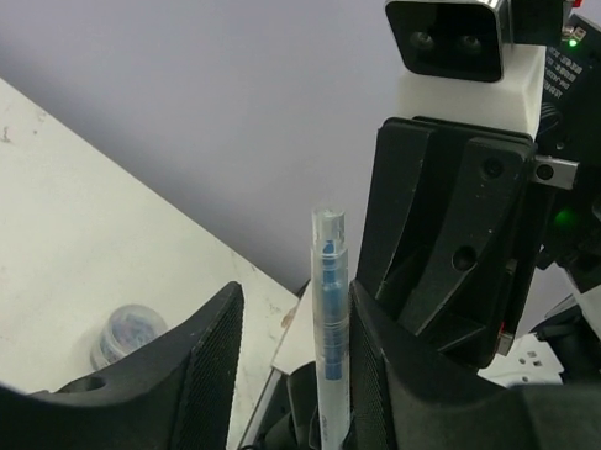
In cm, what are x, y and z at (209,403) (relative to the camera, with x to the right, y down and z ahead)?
(-1.9, 3.8, 10.2)

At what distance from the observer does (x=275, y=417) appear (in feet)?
1.751

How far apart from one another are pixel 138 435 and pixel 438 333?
0.141 metres

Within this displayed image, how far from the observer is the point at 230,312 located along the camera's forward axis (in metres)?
0.124

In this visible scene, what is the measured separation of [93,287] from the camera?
0.531 m

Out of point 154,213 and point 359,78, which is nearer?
point 359,78

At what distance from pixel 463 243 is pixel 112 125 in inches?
26.30

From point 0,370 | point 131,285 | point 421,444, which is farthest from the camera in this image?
point 131,285

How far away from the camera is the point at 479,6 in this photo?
6.04 inches

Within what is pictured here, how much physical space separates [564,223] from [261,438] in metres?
0.367

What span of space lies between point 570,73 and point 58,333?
475mm

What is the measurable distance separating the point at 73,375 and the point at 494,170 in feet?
1.408

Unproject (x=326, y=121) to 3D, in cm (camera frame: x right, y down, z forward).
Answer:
(3.5, -13.7, 64.1)

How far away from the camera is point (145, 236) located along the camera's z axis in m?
0.632

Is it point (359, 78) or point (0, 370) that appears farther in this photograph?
point (359, 78)

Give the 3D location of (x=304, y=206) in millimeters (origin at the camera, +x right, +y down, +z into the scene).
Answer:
(6, -27, 704)

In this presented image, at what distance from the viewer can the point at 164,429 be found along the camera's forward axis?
7.6cm

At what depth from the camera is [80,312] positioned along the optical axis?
1.646ft

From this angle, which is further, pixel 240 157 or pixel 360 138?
pixel 240 157

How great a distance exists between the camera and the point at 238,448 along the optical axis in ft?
1.593

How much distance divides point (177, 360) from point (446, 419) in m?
0.053

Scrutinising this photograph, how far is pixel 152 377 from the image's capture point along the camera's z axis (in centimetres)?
7.8

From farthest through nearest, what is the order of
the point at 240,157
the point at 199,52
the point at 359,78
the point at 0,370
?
the point at 240,157
the point at 199,52
the point at 359,78
the point at 0,370
